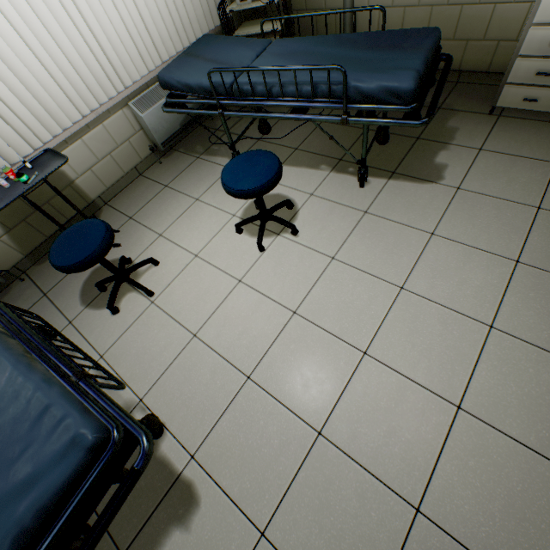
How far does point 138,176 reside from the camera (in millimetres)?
3131

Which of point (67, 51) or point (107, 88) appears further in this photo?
point (107, 88)

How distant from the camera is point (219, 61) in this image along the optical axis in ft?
7.20

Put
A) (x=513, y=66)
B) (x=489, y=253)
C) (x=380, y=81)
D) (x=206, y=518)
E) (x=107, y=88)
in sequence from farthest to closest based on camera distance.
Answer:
(x=107, y=88) → (x=513, y=66) → (x=489, y=253) → (x=380, y=81) → (x=206, y=518)

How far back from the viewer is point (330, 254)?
2.02m

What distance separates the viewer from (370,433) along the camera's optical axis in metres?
1.39

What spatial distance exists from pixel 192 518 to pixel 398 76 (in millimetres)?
2597

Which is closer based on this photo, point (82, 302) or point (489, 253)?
point (489, 253)

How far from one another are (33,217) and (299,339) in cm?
269

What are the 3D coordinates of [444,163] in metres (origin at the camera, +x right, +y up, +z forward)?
(1.40, 0.92, 2.26)

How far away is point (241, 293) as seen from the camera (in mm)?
2006

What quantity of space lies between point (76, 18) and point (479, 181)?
3363 mm

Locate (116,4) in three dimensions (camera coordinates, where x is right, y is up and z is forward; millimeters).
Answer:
(-1329, 2265, 2305)

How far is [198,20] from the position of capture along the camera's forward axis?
287cm

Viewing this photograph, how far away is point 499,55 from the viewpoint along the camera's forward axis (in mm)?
2500

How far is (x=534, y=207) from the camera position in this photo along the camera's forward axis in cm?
188

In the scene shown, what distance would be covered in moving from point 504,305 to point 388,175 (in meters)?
1.31

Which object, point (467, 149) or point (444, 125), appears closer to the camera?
point (467, 149)

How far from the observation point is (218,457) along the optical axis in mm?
1478

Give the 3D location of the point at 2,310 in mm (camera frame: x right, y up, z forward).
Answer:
(-1473, -193, 1484)

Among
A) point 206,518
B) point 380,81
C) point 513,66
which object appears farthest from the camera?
point 513,66

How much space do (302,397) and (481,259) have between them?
1.43 metres

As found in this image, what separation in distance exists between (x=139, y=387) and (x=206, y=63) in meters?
2.48
